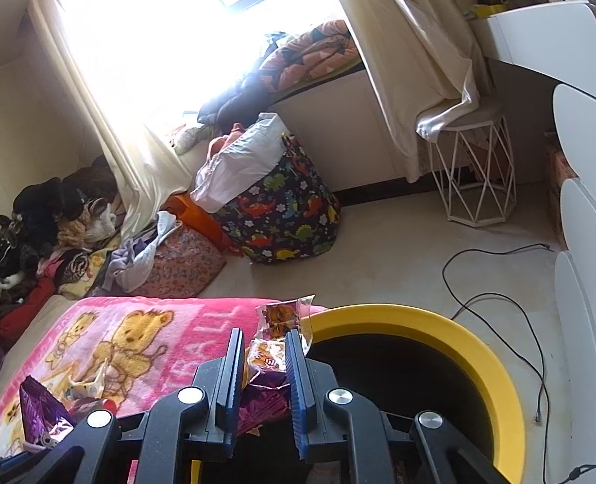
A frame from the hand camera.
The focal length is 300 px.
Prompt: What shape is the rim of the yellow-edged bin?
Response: round

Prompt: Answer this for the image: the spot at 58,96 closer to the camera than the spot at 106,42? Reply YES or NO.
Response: NO

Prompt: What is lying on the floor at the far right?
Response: a black cable

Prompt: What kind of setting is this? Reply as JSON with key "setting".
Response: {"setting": "cluttered room in a home"}

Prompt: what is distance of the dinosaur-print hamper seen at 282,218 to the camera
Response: ~4.0 ft

